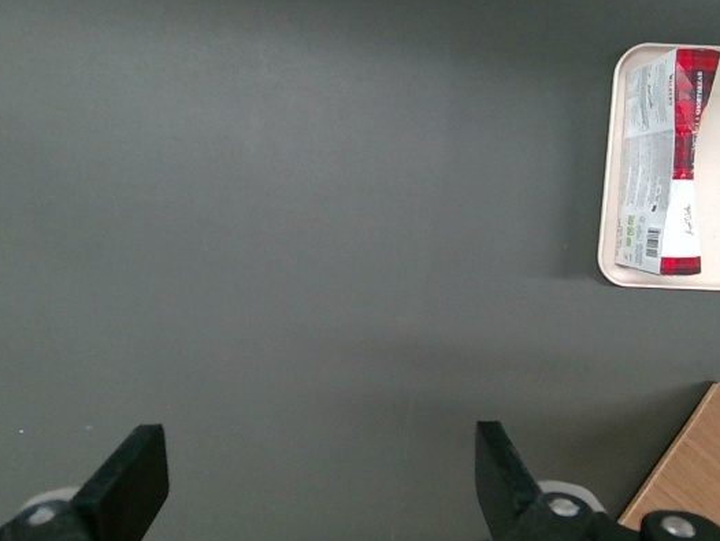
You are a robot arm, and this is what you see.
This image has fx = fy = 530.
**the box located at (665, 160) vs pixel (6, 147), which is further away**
Pixel (6, 147)

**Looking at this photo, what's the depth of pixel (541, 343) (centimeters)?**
61.9 cm

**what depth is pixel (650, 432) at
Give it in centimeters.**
63.2 cm

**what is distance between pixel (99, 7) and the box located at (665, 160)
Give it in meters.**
0.617 m

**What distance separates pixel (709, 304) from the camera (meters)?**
0.613 m

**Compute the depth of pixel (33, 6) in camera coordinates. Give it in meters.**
0.573 m

